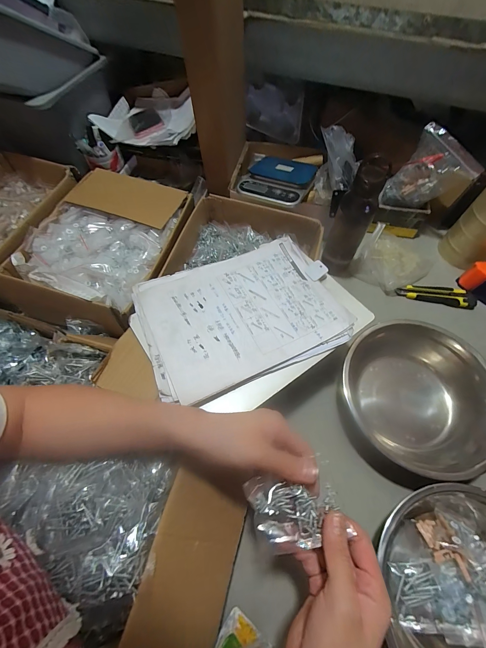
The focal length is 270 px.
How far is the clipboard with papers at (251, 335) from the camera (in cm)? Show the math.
Endpoints: (155, 380), (369, 310)
Real size ≈ 35.4 cm
Size in pixels = √((369 − 155)² + (380 − 310)²) = 225 px
Distance = focal length × real size ÷ size in pixels = 270 × 35.4 ÷ 225 = 42.5 cm
